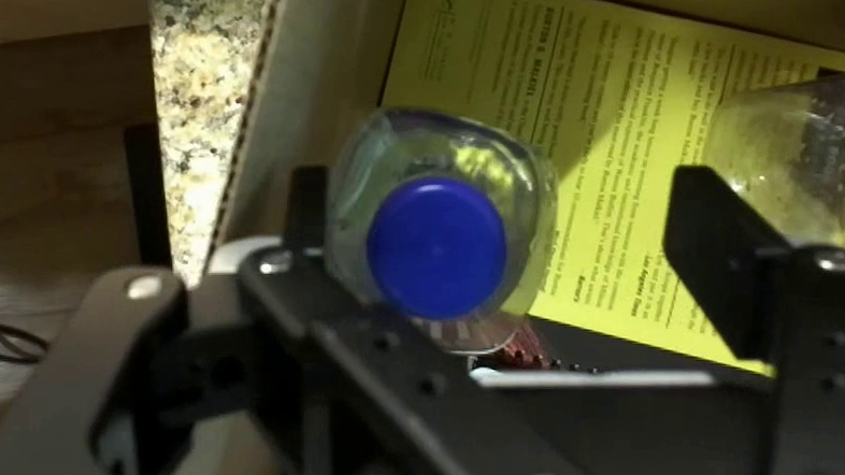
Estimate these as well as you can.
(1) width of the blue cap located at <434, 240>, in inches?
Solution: 1.2
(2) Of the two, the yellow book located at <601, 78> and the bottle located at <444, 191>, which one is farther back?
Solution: yellow book
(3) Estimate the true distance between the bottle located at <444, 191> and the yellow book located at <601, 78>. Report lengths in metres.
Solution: 0.187
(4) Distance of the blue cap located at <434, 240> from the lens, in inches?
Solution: 6.9
